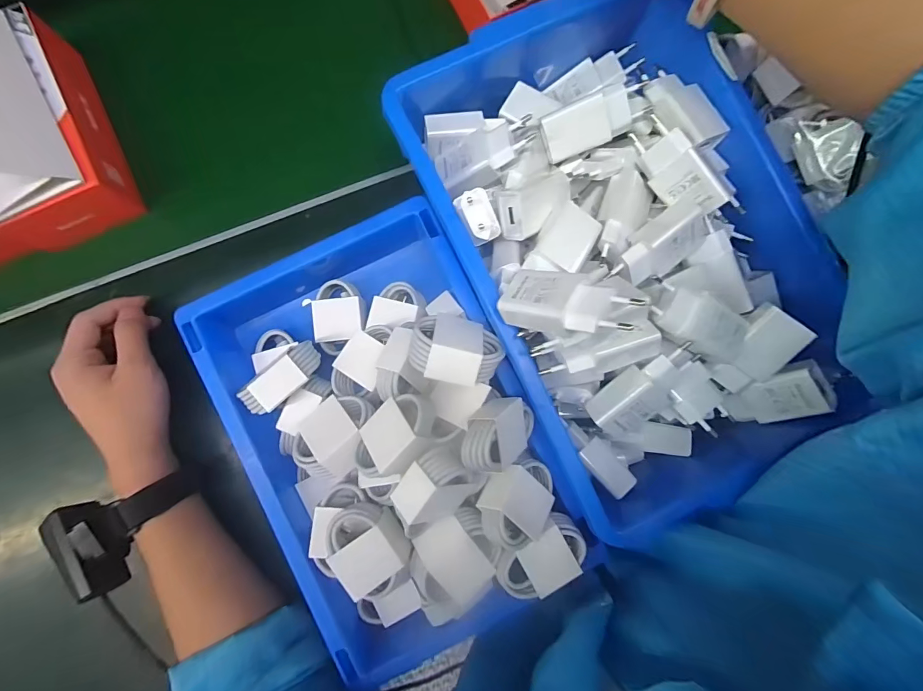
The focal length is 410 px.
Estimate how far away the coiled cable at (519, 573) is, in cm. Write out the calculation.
Opposite edges: (505, 590), (580, 532)
True size ≈ 6.7 cm
Apparent size = √((580 - 505)² + (590 - 532)²) = 95 px
Depth = focal length × true size / apparent size = 410 × 6.7 / 95 = 28.9 cm
